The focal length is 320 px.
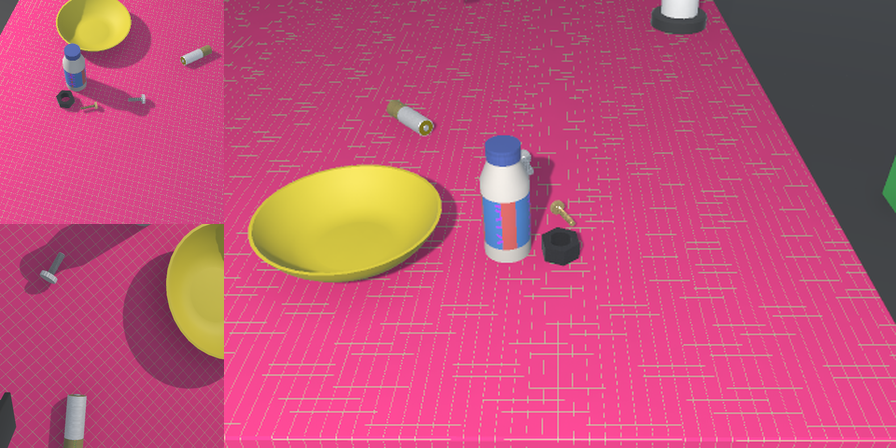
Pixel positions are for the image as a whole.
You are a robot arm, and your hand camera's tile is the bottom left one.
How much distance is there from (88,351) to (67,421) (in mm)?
81

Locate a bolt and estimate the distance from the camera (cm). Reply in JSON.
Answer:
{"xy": [53, 269], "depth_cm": 35.4}

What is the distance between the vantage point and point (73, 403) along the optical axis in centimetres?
34.4

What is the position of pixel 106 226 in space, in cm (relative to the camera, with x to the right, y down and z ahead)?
(-0.6, -13.1, 38.5)

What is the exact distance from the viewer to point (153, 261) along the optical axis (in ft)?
1.300

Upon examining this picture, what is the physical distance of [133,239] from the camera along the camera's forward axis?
0.392 meters

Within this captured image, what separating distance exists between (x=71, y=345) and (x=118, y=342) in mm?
54

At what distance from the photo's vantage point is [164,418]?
0.388m

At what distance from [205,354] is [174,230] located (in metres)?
0.163

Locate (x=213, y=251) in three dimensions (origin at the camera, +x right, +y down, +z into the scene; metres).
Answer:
(0.130, -0.107, 0.406)

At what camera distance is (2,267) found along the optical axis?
35.5cm

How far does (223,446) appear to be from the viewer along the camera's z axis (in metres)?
0.404

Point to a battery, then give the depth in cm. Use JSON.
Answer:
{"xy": [74, 421], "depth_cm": 34.2}

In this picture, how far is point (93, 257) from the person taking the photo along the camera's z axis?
1.244 feet

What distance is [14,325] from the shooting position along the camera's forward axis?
35.4 centimetres
